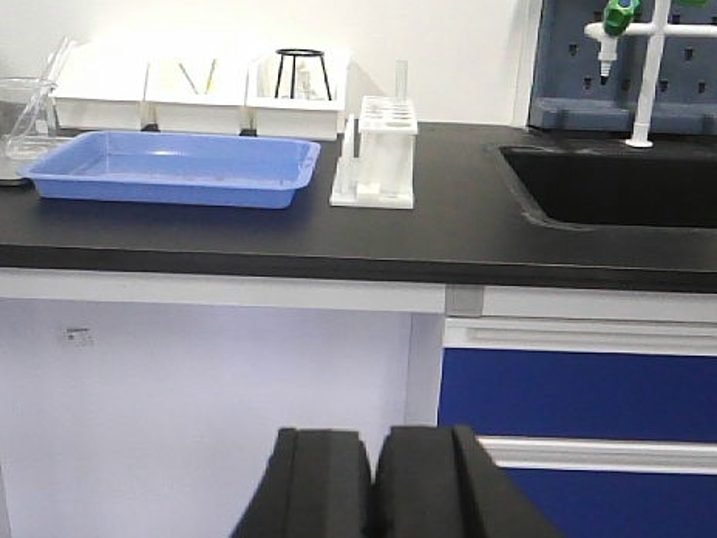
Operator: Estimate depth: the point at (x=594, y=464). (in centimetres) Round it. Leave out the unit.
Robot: 85
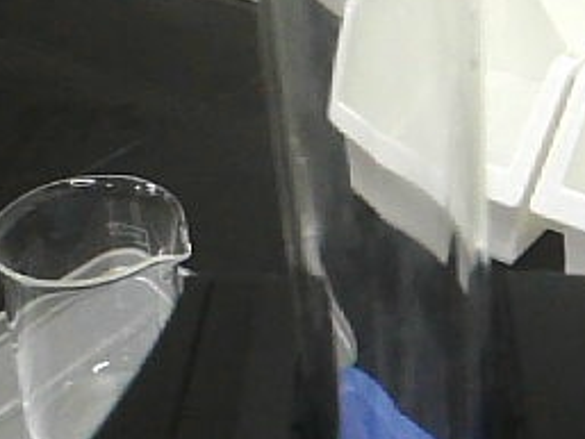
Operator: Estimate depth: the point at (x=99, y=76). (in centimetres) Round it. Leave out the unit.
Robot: 86
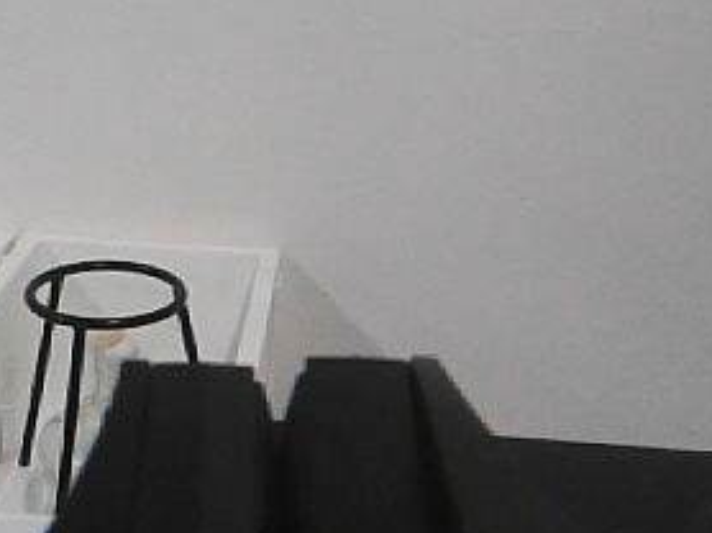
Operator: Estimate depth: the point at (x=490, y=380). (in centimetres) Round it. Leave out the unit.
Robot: 79
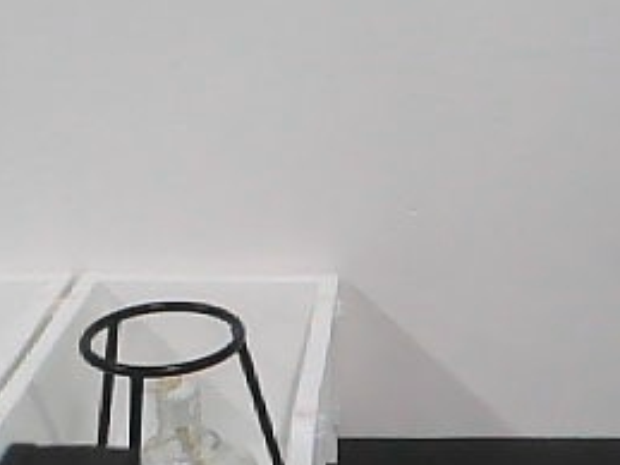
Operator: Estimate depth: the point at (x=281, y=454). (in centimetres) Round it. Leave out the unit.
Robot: 67
